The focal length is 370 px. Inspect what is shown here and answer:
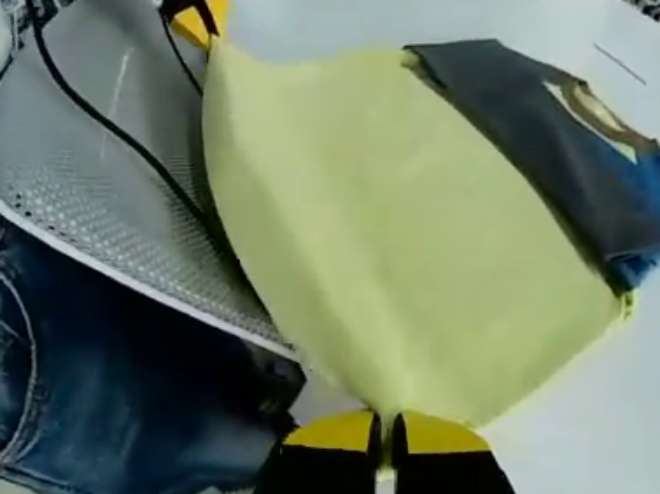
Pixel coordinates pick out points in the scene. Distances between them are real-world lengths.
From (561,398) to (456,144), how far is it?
0.200 meters

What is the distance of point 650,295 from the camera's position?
0.185m

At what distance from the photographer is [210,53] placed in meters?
0.260

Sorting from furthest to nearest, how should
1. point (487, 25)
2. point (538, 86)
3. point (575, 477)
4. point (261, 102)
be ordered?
1. point (487, 25)
2. point (538, 86)
3. point (261, 102)
4. point (575, 477)

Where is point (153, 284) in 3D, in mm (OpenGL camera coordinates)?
(-72, -15, -138)

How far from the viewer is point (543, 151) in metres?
0.257

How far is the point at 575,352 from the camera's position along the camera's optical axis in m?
0.172

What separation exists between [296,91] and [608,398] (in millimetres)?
337

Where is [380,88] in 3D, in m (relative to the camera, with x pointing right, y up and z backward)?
(0.044, 0.146, -0.317)

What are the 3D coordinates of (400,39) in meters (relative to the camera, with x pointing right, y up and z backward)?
(0.077, 0.249, -0.389)

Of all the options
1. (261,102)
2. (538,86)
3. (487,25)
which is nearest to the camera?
(261,102)

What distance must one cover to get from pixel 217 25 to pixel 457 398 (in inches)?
12.89

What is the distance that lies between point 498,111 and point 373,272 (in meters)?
0.204

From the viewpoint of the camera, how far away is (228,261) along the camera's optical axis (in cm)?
21.1

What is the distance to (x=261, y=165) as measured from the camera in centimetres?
17.9

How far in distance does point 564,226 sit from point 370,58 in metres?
0.257

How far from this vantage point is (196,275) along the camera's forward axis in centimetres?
17.2

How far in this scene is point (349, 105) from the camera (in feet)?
0.993

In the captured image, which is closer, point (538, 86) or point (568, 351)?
point (568, 351)

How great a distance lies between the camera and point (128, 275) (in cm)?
12.8

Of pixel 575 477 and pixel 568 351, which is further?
pixel 568 351

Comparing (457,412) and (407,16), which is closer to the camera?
(457,412)

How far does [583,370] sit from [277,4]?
1.970ft
